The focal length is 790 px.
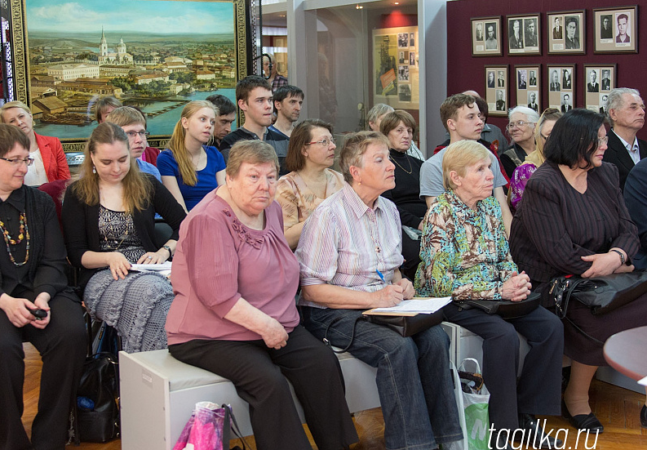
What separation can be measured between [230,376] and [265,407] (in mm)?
190

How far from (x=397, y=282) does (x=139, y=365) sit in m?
1.29

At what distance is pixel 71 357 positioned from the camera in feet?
12.0

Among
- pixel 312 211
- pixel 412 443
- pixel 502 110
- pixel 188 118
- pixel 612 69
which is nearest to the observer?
pixel 412 443

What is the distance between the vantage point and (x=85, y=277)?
409 centimetres

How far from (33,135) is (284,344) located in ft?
10.5

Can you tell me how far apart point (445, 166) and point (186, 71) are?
523 centimetres

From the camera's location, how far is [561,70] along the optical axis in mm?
6945

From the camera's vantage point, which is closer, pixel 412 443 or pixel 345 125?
pixel 412 443

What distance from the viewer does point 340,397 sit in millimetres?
3278

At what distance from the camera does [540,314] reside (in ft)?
12.8

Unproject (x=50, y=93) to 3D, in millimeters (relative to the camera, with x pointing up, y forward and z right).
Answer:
(1280, 7782, -2660)

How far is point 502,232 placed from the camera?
13.1 ft

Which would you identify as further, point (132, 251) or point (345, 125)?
point (345, 125)

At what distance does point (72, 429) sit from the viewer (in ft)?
12.8

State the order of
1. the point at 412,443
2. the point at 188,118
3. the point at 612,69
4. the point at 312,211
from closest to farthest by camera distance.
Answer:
the point at 412,443, the point at 312,211, the point at 188,118, the point at 612,69

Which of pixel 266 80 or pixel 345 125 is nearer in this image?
pixel 266 80

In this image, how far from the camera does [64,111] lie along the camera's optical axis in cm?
788

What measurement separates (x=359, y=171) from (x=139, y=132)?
1873 millimetres

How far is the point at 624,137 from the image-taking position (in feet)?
17.8

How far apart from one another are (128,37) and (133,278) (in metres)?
5.02

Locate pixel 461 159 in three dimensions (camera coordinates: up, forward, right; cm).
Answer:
(32, 385, 67)

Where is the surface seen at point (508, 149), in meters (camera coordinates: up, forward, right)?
(0.60, 6.25, 1.47)
